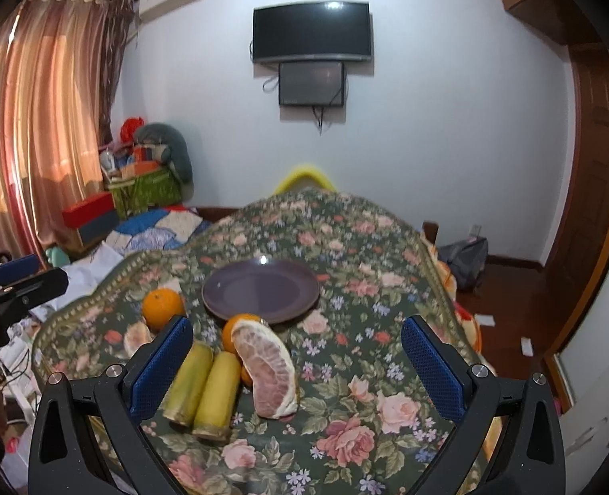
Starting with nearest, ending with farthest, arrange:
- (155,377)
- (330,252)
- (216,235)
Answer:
(155,377)
(330,252)
(216,235)

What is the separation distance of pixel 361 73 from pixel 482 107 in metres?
0.82

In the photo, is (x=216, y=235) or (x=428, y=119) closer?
(x=216, y=235)

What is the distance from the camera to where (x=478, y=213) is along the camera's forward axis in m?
1.44

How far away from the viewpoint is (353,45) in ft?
3.48

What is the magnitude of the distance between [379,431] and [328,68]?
5.127ft

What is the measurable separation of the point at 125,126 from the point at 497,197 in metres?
2.99

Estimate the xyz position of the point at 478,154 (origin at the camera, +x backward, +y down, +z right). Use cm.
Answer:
(-125.6, -61.3, 115.7)

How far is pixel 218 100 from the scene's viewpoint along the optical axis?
1.42 meters

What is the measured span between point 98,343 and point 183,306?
6.15 inches

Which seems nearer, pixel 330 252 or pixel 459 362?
pixel 459 362

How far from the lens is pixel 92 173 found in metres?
1.25

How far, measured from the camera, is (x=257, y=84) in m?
1.34

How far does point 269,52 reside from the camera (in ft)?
3.79

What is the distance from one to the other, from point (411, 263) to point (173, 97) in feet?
6.34

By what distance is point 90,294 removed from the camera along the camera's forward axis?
38.2 cm

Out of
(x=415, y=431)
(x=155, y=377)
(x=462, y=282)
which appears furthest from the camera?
(x=462, y=282)

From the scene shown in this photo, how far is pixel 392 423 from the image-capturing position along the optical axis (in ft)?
0.71

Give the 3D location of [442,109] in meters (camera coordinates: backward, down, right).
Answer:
(-1.189, -0.853, 0.865)

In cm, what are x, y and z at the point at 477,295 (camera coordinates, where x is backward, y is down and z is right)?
(-128.1, 30.5, 111.2)

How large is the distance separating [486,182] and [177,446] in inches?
75.59

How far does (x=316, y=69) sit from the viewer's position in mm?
1172

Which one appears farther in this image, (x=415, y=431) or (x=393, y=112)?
(x=393, y=112)
